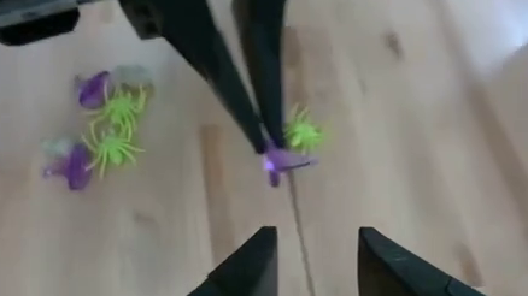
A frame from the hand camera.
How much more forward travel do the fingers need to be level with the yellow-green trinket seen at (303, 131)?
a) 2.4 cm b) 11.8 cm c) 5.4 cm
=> b
